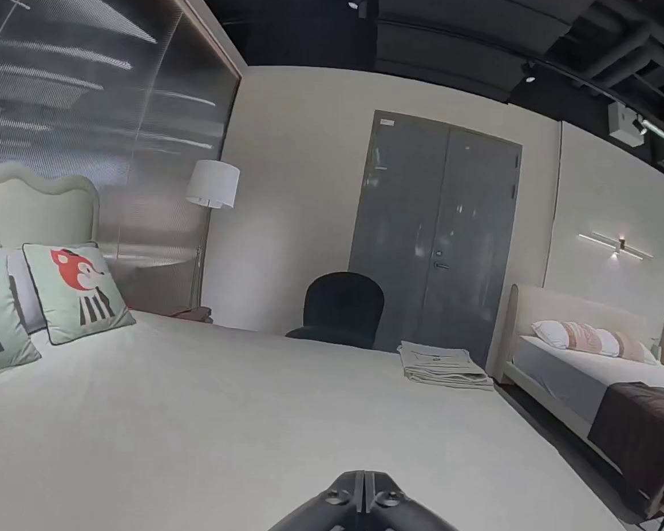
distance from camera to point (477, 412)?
Approximately 0.744 meters.
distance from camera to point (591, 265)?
Approximately 2.608 meters.
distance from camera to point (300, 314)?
Approximately 2.867 meters.
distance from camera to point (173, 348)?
Approximately 0.972 meters.
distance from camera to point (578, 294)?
Approximately 2.616 meters.
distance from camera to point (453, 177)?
Approximately 2.798 meters.
